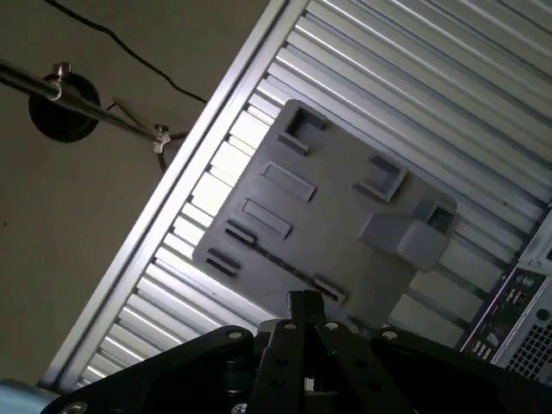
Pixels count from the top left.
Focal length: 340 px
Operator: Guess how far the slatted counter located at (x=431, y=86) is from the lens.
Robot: 14.5 inches
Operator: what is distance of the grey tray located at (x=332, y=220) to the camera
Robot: 14.4 inches
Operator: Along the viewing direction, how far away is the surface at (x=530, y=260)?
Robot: 14.2 inches
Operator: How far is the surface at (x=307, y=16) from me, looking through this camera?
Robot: 14.6 inches
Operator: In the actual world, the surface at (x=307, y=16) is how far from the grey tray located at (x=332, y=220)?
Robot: 8.8 inches
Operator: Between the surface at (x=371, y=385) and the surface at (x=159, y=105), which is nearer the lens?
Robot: the surface at (x=371, y=385)
